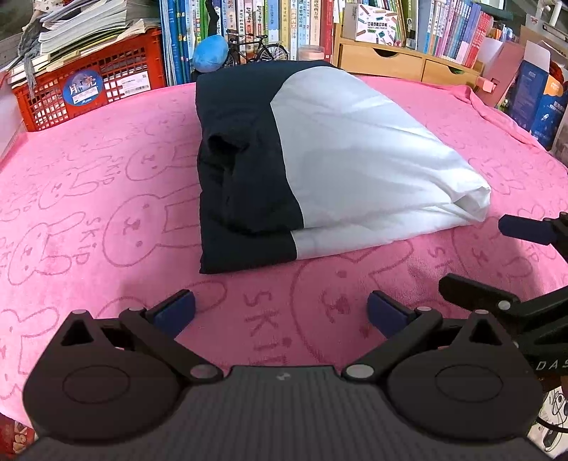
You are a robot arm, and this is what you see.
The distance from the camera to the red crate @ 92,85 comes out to 0.37 metres.
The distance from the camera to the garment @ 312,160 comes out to 0.19 metres.
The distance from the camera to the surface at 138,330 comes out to 0.07 metres.
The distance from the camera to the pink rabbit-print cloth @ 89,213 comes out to 0.20 metres.
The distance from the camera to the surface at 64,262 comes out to 0.16 metres.
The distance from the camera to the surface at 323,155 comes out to 0.19 metres.
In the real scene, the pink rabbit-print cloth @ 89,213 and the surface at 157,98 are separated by 0.29 metres, point to point.
